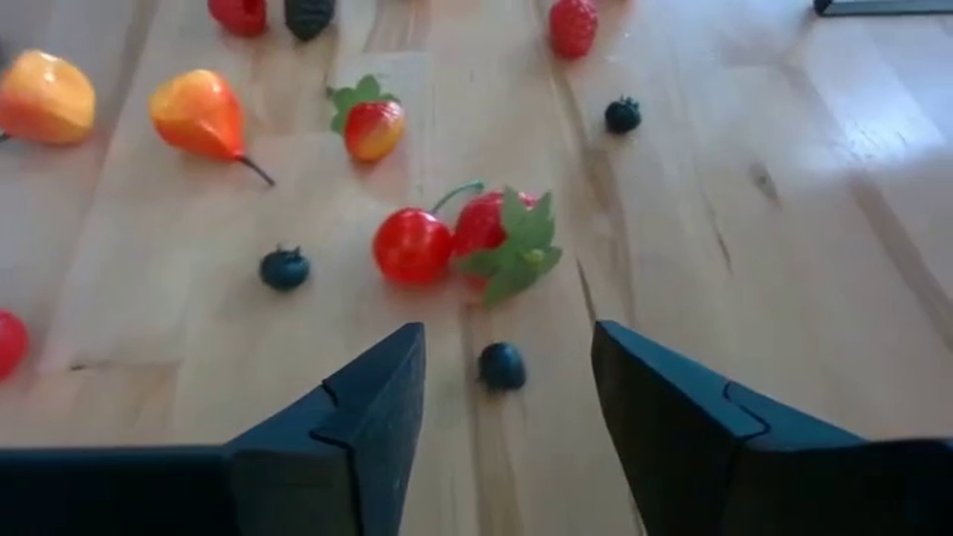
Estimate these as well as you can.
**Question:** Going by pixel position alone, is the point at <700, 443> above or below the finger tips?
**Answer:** below

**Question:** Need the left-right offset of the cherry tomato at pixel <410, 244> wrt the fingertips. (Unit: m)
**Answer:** left: 0.030

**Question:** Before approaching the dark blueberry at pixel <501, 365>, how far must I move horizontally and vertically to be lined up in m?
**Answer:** left: 0.001 and down: 0.022

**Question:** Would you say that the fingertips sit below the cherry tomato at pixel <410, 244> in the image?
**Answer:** yes

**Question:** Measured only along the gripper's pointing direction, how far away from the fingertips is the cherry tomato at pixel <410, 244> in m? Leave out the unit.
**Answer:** 0.050

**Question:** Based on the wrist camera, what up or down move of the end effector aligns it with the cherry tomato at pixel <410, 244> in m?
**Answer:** up: 0.009

